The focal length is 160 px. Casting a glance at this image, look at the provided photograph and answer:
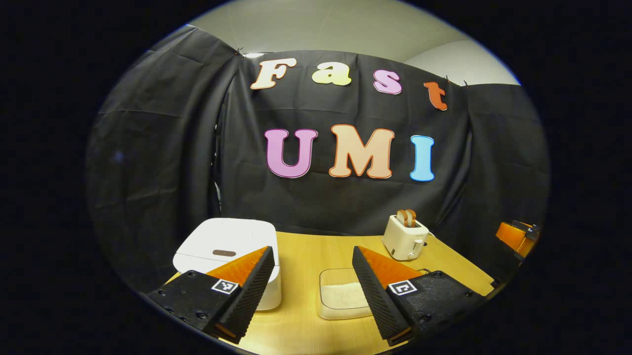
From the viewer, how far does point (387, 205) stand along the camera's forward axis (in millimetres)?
787

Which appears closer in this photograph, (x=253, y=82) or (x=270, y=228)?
(x=270, y=228)

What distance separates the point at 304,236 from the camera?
2.348ft

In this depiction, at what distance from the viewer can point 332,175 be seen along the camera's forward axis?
78.5 cm

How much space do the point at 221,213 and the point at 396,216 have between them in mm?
928

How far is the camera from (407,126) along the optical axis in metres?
0.696

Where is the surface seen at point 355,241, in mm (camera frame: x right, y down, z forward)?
(189, 326, 674)

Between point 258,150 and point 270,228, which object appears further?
point 258,150

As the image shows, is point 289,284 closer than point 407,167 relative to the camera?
Yes

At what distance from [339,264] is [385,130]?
716 millimetres

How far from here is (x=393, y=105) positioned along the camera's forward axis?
0.677m

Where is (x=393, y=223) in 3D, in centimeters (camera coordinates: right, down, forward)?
(32.5, 20.1, 57.2)

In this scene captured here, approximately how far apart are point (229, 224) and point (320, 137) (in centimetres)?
59.9

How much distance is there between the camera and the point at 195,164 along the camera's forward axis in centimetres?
62.5

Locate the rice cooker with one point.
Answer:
(227,251)

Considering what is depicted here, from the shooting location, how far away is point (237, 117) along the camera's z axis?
0.756 metres

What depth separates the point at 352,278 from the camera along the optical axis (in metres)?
0.403

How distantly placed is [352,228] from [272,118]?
82.2cm

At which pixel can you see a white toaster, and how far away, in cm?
(405, 238), 45.6 cm

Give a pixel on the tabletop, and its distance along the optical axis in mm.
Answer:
(306, 251), 582 mm
